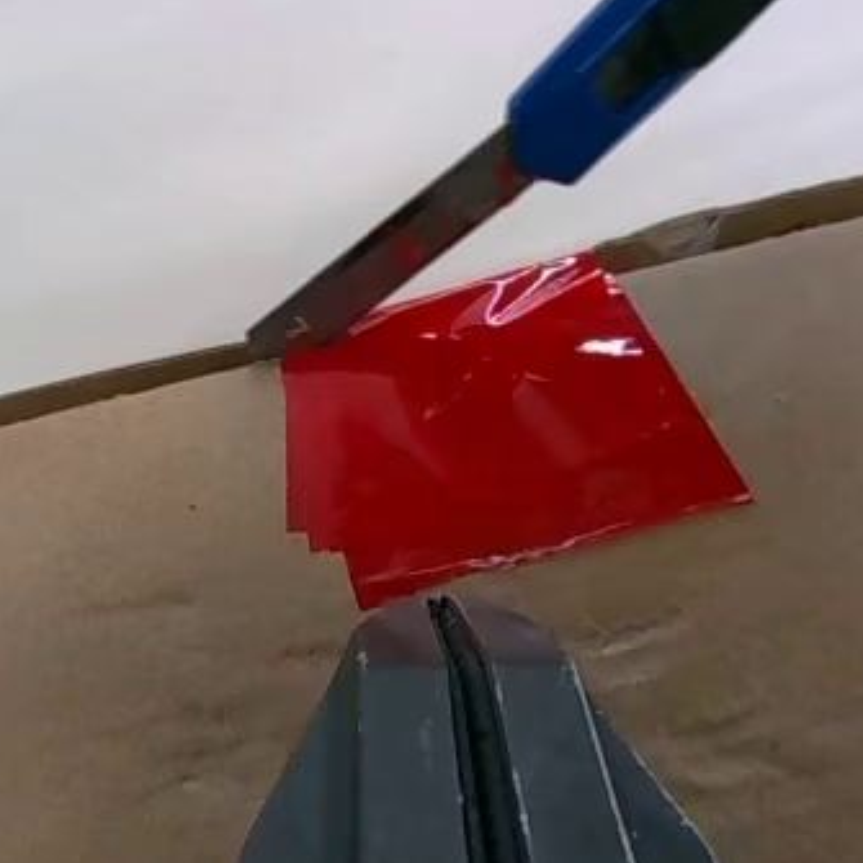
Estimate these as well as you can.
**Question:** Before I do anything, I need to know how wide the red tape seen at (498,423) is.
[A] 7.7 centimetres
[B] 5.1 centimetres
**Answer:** B

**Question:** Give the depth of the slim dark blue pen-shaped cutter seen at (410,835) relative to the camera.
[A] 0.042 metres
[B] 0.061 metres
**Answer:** B

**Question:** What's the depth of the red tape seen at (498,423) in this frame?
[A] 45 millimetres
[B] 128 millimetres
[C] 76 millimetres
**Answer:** B

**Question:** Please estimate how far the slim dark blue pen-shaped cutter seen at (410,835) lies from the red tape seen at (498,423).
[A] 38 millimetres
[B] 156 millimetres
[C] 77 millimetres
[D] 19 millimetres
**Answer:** C

